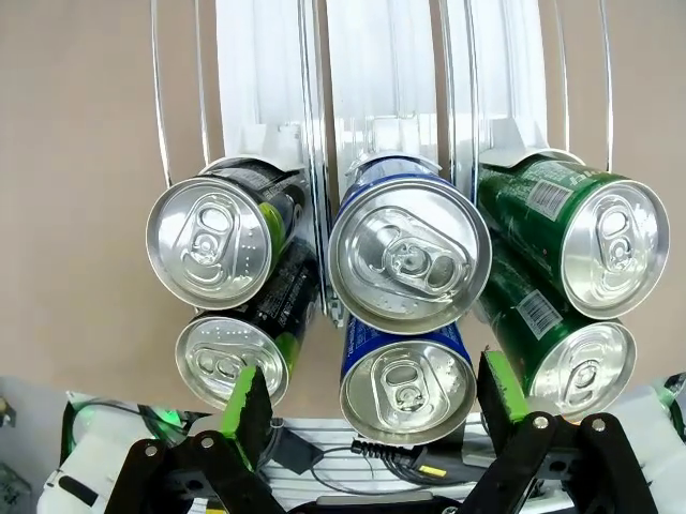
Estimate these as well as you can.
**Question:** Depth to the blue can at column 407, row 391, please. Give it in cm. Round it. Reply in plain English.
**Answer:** In this image, the depth of the blue can at column 407, row 391 is roughly 13 centimeters.

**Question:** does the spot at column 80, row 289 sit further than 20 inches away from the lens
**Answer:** nope

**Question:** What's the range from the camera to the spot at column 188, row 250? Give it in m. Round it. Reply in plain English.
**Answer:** The z-distance from the camera to the spot at column 188, row 250 is 0.14 meters.

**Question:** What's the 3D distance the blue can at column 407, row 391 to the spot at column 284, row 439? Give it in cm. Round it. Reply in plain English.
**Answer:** The segment joining the blue can at column 407, row 391 and the spot at column 284, row 439 has a length of 46 centimeters.

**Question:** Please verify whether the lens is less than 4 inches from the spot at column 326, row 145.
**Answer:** nope

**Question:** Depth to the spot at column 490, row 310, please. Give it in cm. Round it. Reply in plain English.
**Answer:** The camera sees the spot at column 490, row 310 at a depth of 20 centimeters.

